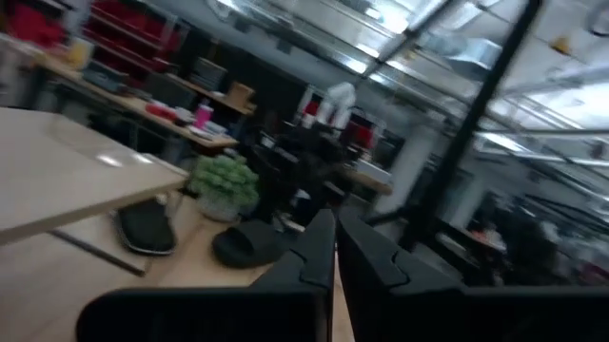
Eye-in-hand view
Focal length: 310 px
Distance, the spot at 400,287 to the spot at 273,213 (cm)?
Estimated: 76.4 centimetres.
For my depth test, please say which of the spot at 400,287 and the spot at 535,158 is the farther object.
The spot at 535,158 is further.
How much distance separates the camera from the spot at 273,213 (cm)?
That's 81.0 centimetres.
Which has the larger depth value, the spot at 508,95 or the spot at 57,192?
The spot at 508,95 lies farther out.
